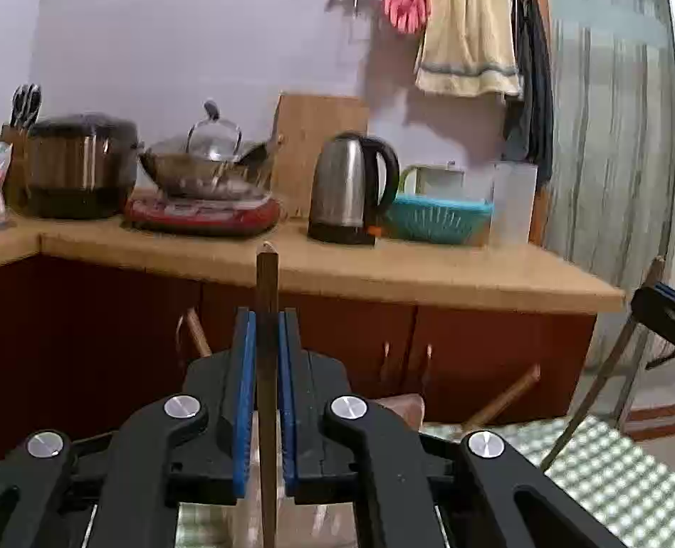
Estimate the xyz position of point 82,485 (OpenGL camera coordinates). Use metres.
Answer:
(-0.043, -0.040, -0.063)

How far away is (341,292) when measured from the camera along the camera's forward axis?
70.7 centimetres

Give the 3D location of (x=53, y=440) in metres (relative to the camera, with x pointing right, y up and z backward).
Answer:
(-0.050, -0.033, -0.064)

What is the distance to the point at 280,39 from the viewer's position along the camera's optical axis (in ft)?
3.736

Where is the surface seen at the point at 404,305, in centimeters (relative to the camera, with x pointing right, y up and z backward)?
(11.2, -5.4, -72.7)

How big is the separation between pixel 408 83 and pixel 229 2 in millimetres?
594

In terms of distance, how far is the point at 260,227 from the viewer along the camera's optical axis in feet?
2.963

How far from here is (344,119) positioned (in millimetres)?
1167

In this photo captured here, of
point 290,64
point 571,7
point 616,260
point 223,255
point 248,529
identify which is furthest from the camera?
point 616,260

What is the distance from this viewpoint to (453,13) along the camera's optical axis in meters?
1.024

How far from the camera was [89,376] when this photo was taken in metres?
0.794

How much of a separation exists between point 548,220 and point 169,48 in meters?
1.439

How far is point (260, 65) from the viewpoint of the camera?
1.158 meters

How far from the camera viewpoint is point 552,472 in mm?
507

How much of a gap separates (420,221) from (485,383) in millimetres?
405

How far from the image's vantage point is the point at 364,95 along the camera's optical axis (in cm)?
117.6

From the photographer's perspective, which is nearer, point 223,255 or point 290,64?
point 223,255

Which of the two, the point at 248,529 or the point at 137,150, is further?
the point at 137,150

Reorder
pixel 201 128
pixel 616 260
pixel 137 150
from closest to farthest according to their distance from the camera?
pixel 201 128 < pixel 137 150 < pixel 616 260

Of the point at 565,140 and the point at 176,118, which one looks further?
the point at 565,140

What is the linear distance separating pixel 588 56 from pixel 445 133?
2.656ft

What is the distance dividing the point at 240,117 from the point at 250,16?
1.033ft

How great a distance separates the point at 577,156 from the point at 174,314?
4.864 ft
